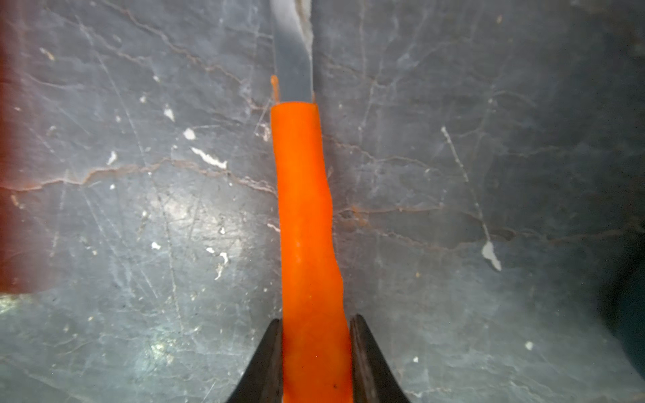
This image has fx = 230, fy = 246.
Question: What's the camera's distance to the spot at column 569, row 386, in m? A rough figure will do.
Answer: 0.12 m

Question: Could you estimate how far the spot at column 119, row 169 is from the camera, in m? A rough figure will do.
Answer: 0.08 m

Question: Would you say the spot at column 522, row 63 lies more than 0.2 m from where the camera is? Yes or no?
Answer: No

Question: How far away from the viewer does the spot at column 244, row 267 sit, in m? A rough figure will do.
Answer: 0.10 m

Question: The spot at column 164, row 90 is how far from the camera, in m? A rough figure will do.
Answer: 0.08 m

